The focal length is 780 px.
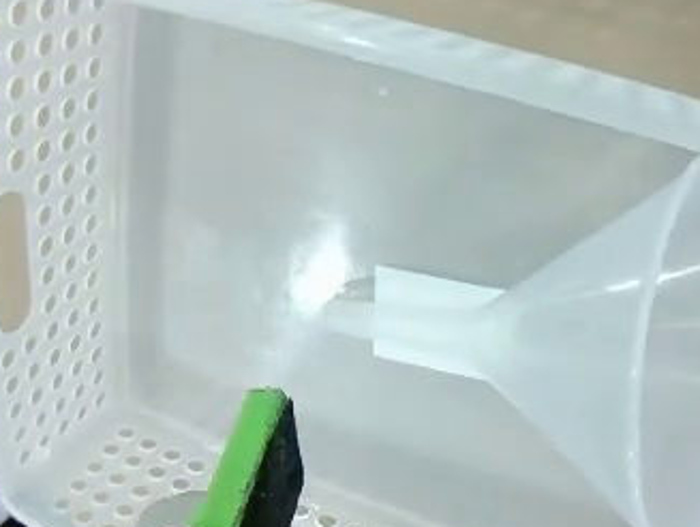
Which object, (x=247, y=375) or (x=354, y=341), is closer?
(x=354, y=341)

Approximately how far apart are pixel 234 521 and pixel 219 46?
179 mm

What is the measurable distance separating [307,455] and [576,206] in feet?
0.50

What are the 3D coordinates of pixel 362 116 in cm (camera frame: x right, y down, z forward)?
(0.3, -4.5, 23.8)

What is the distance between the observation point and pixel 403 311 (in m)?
0.26

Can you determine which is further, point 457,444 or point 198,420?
point 198,420

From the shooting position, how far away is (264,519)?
0.386 feet

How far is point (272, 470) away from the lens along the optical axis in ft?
0.42

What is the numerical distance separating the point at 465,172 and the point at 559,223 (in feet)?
0.11

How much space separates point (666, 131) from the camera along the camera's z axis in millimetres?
136

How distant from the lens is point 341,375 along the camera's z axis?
283 millimetres

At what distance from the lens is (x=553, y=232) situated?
0.23 metres

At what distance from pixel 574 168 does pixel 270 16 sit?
0.339 feet

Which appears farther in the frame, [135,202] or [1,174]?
[135,202]

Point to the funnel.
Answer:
(632, 326)

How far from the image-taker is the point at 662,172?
0.21m

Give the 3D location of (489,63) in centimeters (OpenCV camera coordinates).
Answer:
(2.7, -4.0, 15.0)

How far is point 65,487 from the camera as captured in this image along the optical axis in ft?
0.95
